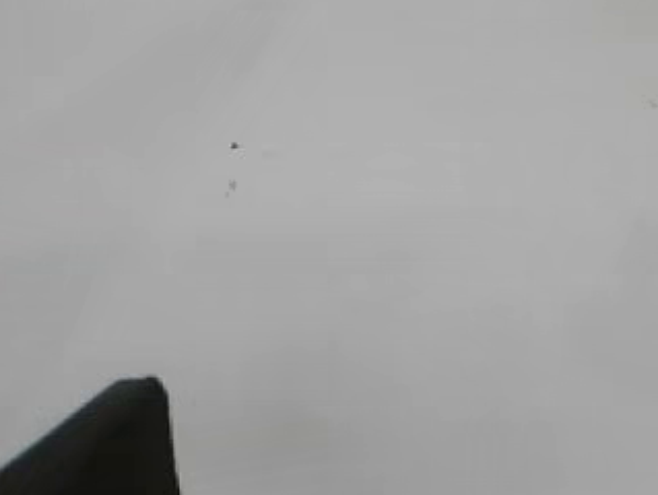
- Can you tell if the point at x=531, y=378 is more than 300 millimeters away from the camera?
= yes
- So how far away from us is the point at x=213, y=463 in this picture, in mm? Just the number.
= 364
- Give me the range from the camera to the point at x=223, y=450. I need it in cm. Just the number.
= 36.6
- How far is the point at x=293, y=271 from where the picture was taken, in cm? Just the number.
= 40.1
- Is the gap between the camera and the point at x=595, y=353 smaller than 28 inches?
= yes
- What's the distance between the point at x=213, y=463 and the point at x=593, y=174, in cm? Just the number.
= 17.8
